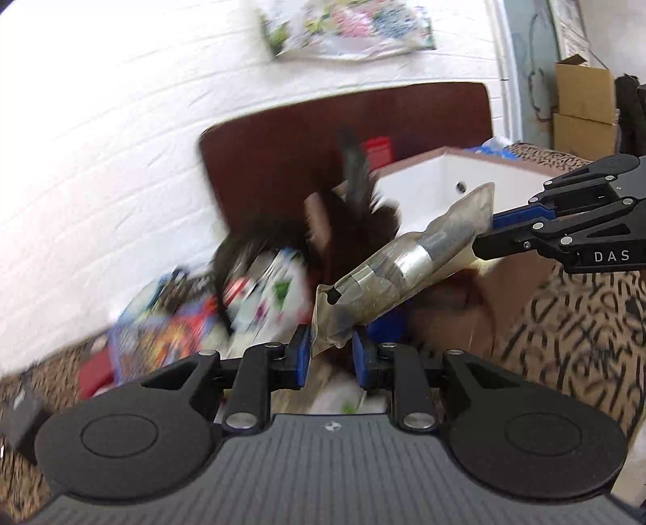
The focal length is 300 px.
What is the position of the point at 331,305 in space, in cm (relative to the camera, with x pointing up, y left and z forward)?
(-1.7, -0.1, 13.0)

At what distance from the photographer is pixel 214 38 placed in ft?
1.04

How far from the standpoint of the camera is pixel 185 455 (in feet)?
0.15

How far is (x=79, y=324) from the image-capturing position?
0.36m

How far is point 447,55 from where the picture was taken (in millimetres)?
506

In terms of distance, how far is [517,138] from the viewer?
0.72 meters

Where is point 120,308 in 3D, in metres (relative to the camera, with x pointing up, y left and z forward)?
(-0.067, 0.332, 0.394)

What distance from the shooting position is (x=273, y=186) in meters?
0.43

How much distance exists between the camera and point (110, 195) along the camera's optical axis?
0.33 meters

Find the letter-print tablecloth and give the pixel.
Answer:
[585,315]

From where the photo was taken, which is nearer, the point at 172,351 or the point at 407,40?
the point at 172,351

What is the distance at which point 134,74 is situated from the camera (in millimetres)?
285

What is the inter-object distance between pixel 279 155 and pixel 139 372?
1.130 feet

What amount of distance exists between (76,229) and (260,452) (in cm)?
45.1

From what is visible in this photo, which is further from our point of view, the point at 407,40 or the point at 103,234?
the point at 407,40

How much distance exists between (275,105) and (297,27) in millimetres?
127

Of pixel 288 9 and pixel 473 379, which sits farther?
pixel 288 9

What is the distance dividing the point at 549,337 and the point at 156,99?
52.6 centimetres
